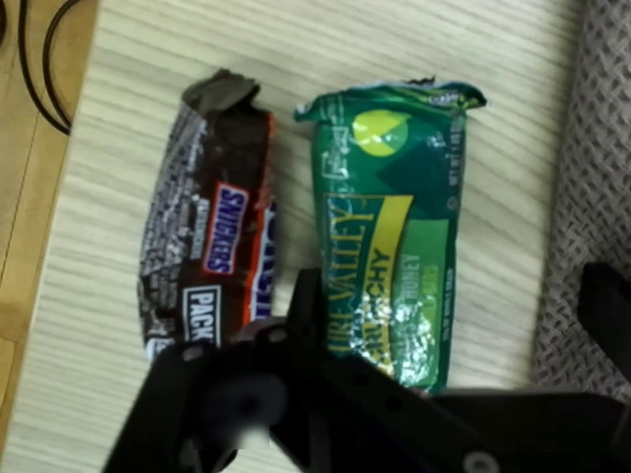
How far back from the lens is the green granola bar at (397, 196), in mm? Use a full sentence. Seen from the camera, the green granola bar at (397, 196) lies at a depth of 129 mm.
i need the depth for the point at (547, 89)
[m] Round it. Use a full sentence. From the viewpoint of this photo, the point at (547, 89) is 0.14 m away.
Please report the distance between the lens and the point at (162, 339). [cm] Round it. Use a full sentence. The point at (162, 339) is at a depth of 14 cm.
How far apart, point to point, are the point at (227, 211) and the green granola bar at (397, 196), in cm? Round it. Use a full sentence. The actual distance between the point at (227, 211) and the green granola bar at (397, 196) is close to 5 cm.
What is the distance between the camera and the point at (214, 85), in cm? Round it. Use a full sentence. Along the camera's viewing axis, the point at (214, 85) is 13 cm out.
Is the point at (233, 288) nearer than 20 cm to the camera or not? Yes.
